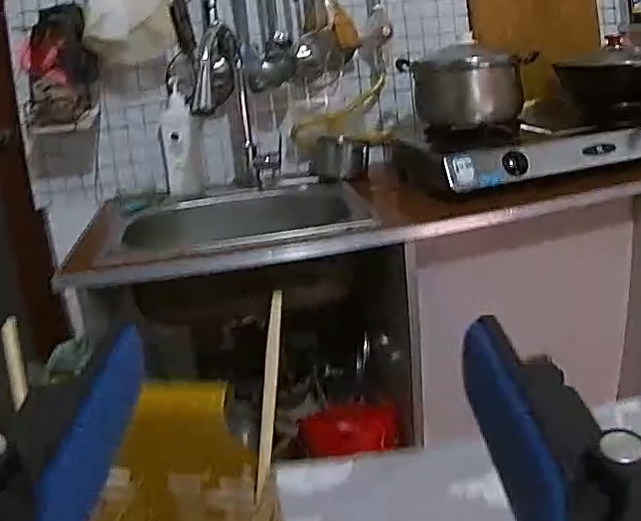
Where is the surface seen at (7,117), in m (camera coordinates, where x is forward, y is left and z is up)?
(1.400, 0.807, 0.345)

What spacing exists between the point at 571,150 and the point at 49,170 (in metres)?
1.247

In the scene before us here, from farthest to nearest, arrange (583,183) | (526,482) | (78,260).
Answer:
1. (583,183)
2. (78,260)
3. (526,482)

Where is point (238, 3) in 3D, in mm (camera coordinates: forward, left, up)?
(1363, 197, 609)

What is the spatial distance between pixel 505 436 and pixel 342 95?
146.9 centimetres

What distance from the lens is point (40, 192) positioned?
1.472 metres

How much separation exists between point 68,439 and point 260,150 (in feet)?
4.729

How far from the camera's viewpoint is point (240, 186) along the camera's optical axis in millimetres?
1480

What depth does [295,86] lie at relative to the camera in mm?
1464

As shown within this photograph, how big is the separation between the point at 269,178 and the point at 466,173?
548 mm

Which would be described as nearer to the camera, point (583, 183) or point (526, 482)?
point (526, 482)

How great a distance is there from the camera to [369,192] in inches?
50.81

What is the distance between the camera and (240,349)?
150.3cm

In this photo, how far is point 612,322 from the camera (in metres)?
1.309

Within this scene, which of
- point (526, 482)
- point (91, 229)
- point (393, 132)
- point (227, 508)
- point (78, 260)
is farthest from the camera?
point (393, 132)

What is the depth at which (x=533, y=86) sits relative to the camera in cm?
156.6

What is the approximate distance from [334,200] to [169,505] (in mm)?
989

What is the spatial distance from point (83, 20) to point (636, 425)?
1342mm

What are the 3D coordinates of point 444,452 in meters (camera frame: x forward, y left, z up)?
(0.468, -0.099, -0.156)

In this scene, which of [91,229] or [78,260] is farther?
[91,229]

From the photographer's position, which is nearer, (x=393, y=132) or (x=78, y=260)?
(x=78, y=260)

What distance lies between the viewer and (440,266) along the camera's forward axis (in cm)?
111.7

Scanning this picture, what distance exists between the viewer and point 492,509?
0.401 metres
